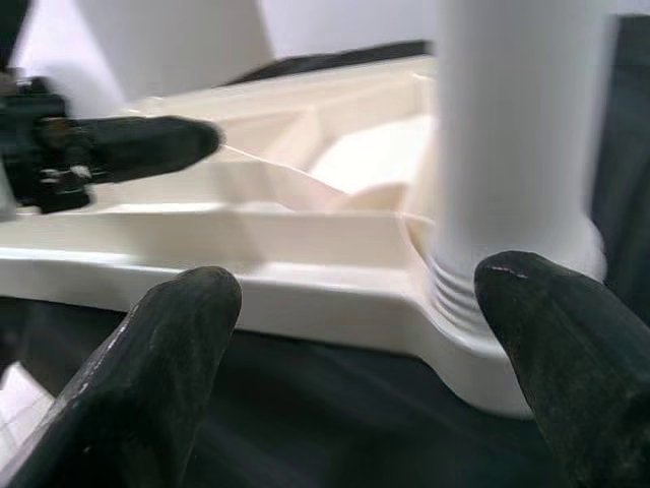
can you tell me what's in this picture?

a close-up of an off-white molded plastic piece with raised ribs and a white post at its corner, resting on something dark, with black gripper fingers around it.

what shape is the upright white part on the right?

it's a smooth, round cylinder, like a tube.

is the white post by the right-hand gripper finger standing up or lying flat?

standing upright

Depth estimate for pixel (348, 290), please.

Relative to the camera, pixel (348, 290) sits at a depth of 17.1 cm.

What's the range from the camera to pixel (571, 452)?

Seen from the camera, pixel (571, 452) lies at a depth of 6.7 cm.

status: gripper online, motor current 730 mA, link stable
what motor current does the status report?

the motor current is 730 mA.

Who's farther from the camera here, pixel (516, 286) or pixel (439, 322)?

Between pixel (516, 286) and pixel (439, 322), the more distant from the lens is pixel (439, 322).

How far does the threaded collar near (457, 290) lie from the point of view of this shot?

The threaded collar near (457, 290) lies at roughly 13.4 cm from the camera.

